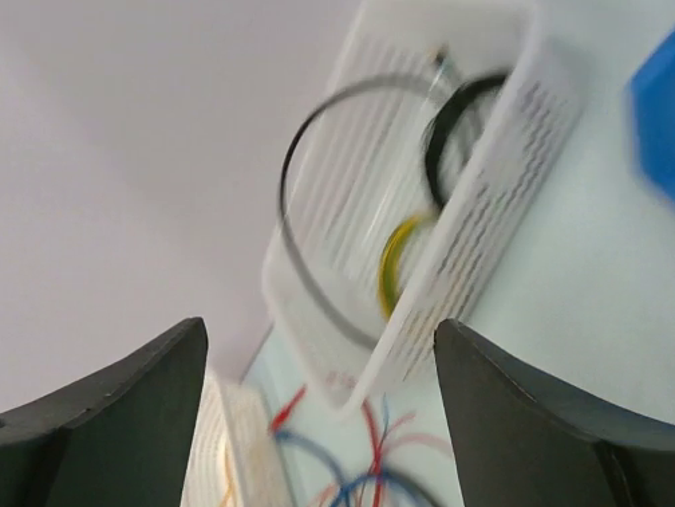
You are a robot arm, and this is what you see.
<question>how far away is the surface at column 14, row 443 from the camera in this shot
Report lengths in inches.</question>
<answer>2.4 inches</answer>
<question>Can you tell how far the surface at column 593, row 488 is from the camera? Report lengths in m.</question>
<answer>0.062 metres</answer>
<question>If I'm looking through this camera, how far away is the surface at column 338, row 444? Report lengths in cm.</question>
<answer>60.0 centimetres</answer>
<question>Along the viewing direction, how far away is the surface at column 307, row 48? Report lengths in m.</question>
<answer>0.572 metres</answer>
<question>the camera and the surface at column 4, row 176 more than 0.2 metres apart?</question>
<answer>Yes</answer>
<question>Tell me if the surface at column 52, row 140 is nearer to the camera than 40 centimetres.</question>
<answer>No</answer>
